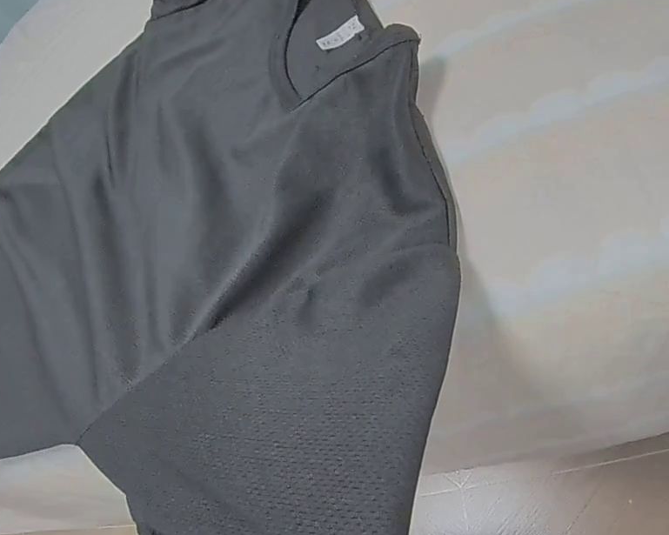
### please estimate depth for the spot at pixel column 566, row 511
Answer in centimeters. Leave out the unit.
44.6

### What depth does the camera see the spot at pixel column 602, row 35 at, in centimeters? Leave out the unit.
20.4

### Can you tell how far the spot at pixel column 658, row 327 is from the camera, in centimeters? Leave out the unit.
16.1

### For the spot at pixel column 491, row 396 and the spot at pixel column 3, row 429, whose distance to the camera is larger?
spot at pixel column 3, row 429

### From where the camera sits, does the spot at pixel column 59, row 502 lie nearer than the spot at pixel column 304, row 303? Reply YES or NO.
NO.

### Work out how far the spot at pixel column 602, row 35 is from the spot at pixel column 566, row 511. Answer in centimeters. Leave out the unit.
49.9

